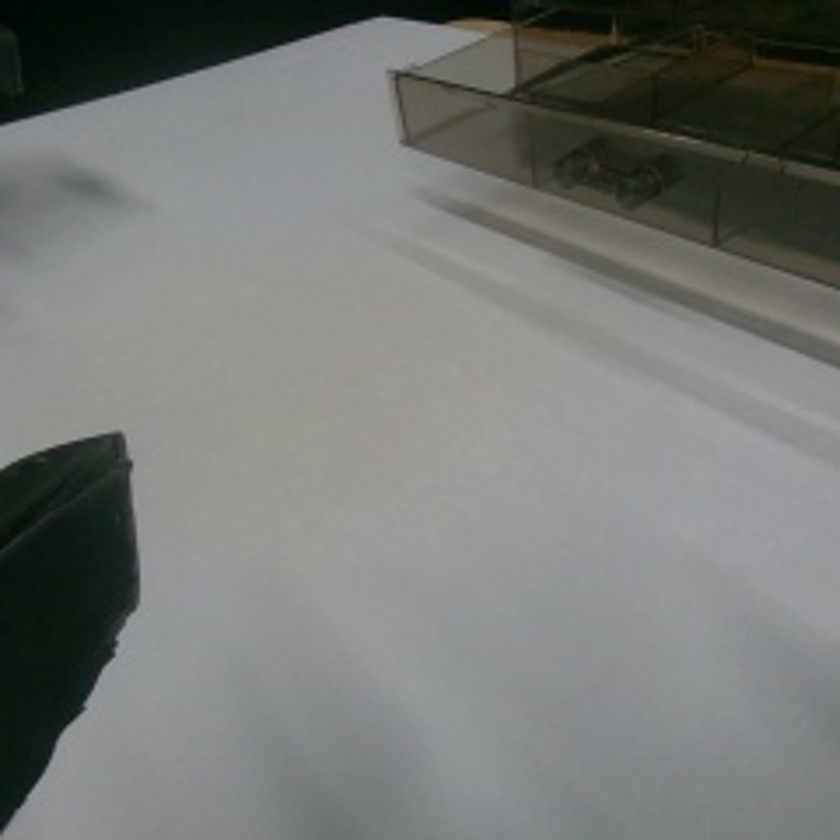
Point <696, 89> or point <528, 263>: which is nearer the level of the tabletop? It's point <528, 263>.
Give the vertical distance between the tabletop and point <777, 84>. Its height is 54 millimeters.
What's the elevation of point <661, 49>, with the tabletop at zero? Its height is 59 millimeters.
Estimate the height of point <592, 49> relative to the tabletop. It's 56 millimeters up.
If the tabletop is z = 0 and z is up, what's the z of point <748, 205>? It's 48 millimeters up.
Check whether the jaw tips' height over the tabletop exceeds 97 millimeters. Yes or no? no
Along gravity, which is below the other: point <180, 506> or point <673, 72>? Point <180, 506> is lower.
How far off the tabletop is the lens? It's 140 millimeters up.
